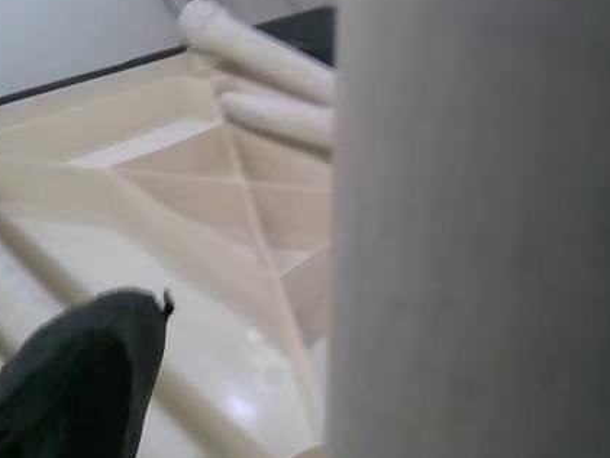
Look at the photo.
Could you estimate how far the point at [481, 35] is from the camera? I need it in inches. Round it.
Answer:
2 inches
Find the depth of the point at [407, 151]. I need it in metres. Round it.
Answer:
0.06 metres
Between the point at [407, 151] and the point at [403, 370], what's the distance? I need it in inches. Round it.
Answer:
1 inch
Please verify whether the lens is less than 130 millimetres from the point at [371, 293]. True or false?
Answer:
true
